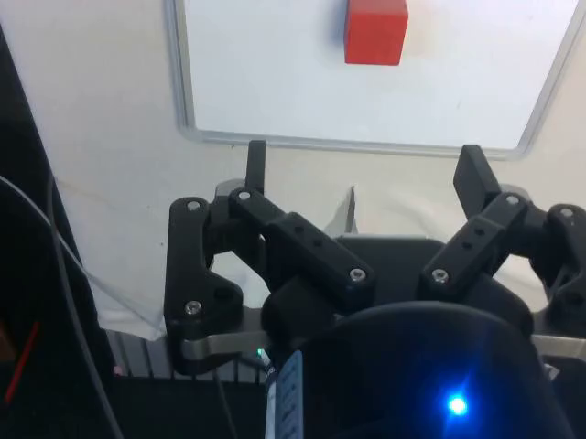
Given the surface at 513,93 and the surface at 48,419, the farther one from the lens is the surface at 48,419.
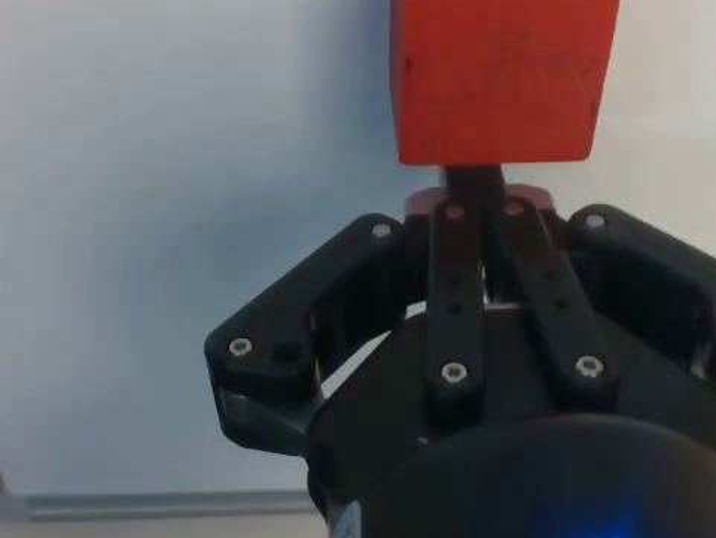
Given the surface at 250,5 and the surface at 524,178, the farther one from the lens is the surface at 524,178.
